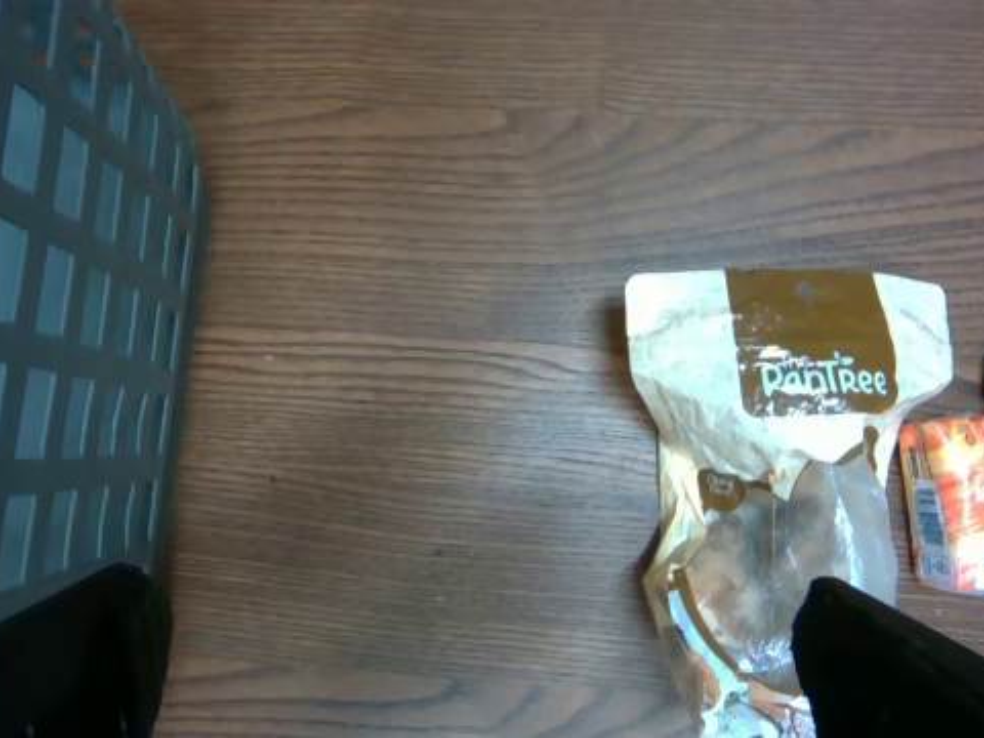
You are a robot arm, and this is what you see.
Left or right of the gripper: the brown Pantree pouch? Right
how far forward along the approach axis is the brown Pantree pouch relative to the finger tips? 7.0 inches
